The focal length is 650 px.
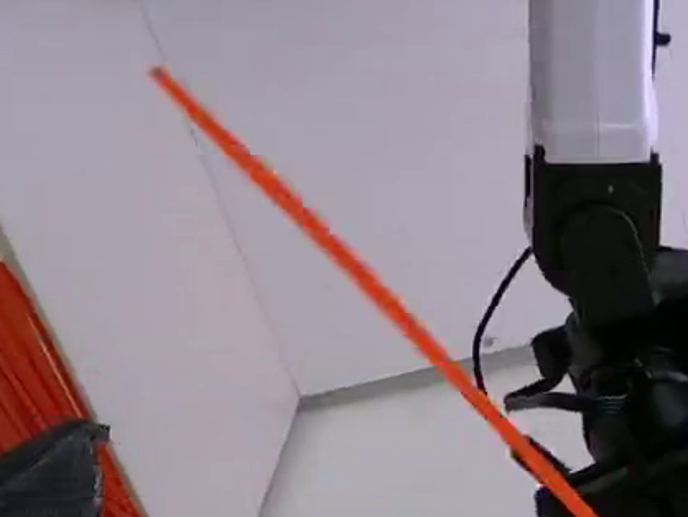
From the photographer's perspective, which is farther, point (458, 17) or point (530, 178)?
point (458, 17)

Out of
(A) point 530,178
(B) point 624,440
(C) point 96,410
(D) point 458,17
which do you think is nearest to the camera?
(B) point 624,440

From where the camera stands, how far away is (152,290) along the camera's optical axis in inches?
27.47

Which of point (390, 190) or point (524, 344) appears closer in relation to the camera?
point (390, 190)

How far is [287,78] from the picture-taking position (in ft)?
2.72

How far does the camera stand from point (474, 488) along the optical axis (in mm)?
766

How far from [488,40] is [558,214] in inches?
22.02

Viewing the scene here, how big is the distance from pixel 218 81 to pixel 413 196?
0.972 feet

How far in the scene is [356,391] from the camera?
998 millimetres

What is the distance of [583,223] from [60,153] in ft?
1.62

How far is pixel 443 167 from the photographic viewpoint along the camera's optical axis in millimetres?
844

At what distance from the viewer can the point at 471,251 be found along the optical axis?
34.89 inches

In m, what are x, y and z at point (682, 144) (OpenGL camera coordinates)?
(0.437, 0.147, -0.786)

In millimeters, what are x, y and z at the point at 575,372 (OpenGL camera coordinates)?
(116, -57, -317)

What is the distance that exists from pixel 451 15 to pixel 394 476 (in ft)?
1.90

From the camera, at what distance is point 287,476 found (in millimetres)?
893

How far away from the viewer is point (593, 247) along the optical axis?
27.9 centimetres

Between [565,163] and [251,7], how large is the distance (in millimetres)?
628

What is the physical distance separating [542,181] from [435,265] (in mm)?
625

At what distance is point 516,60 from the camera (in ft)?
2.55

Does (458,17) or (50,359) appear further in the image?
(458,17)

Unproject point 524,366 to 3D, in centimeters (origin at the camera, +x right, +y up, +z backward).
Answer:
(26.4, -15.8, -93.7)

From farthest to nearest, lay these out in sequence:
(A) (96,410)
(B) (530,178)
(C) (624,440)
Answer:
(A) (96,410), (B) (530,178), (C) (624,440)
